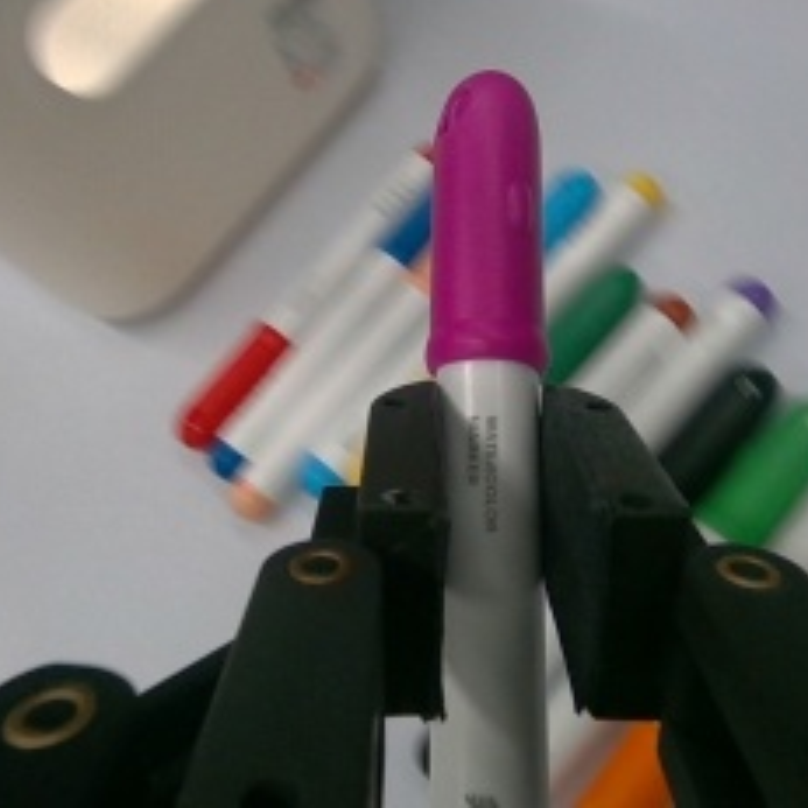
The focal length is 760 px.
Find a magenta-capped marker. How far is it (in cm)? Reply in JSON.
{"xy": [487, 327], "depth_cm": 10.4}
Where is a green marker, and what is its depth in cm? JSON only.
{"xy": [760, 487], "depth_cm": 18.8}
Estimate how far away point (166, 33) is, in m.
0.217
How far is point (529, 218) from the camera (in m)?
0.118
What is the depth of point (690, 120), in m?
0.258
